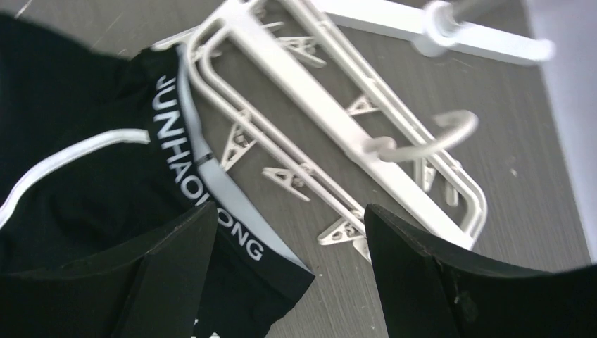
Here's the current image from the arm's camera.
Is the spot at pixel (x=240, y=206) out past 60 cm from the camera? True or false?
False
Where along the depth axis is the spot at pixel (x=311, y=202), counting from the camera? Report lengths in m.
0.312
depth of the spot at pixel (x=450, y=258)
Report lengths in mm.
79
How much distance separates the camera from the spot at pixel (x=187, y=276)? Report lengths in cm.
11.1
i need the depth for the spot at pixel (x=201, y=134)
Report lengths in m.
0.280
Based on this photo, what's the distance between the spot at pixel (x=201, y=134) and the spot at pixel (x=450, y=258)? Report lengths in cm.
24.4
